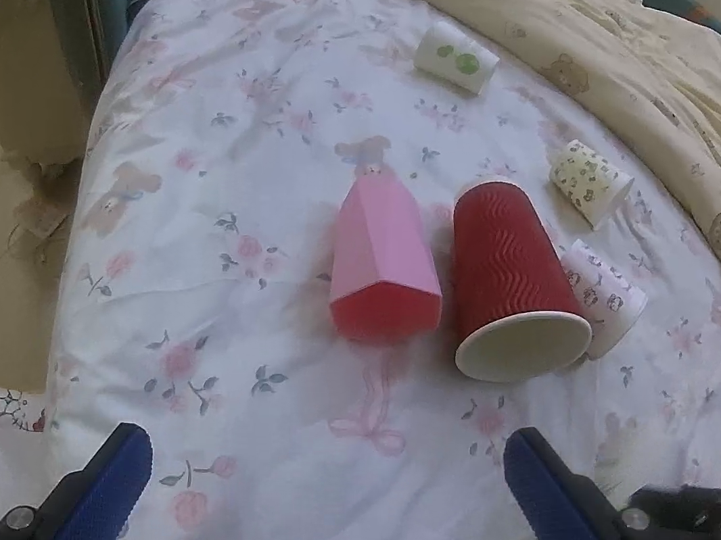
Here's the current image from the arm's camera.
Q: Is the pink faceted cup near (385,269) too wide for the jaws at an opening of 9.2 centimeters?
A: No
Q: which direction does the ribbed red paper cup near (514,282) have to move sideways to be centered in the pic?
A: Left
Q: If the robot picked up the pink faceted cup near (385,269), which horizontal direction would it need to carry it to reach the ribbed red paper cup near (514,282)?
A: Right
